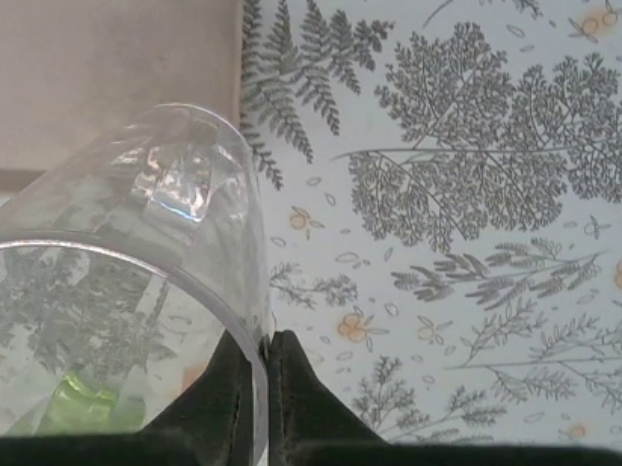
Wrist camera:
Query: Checking: how far is pixel <420, 86> from my camera right now, in mm? Use a full sentence.
Result: The camera sees pixel <420, 86> at a depth of 282 millimetres.
Query: Report the depth value at pixel <375, 181>. Use mm. Use a full sentence.
Result: Along the camera's viewing axis, pixel <375, 181> is 294 millimetres out.
Query: What's the distance between pixel <375, 181> and pixel <358, 104>, in mm? Use a full sentence.
Result: The distance of pixel <375, 181> from pixel <358, 104> is about 38 millimetres.
